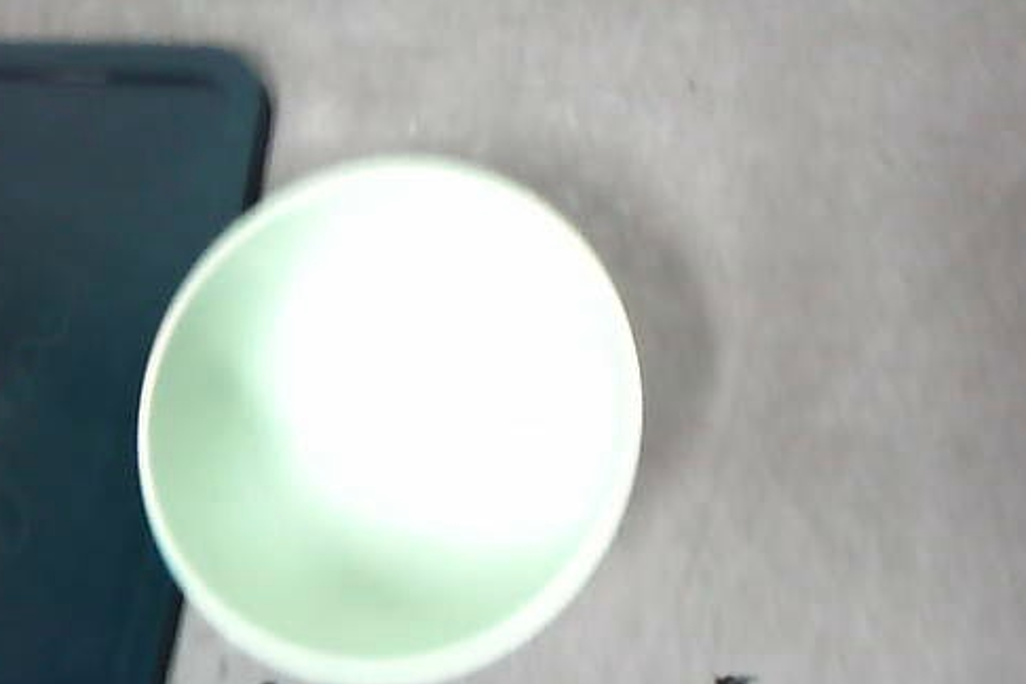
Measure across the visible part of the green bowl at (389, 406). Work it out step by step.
Actual size ≈ 13.5 cm
Edges: (140, 424), (640, 424)
Size in pixels = 640 - 140 = 500 px
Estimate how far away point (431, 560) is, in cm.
29.9
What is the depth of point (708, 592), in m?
0.281
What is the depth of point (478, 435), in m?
0.303
